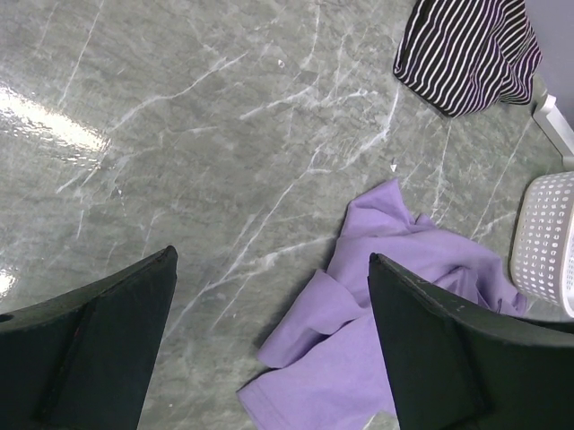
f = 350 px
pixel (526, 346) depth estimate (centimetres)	5.2
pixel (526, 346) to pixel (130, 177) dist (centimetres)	26.2
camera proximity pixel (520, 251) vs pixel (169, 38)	pixel (169, 38)
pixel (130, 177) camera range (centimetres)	26.0
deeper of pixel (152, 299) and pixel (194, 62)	pixel (194, 62)
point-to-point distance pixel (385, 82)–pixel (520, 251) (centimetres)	36.7
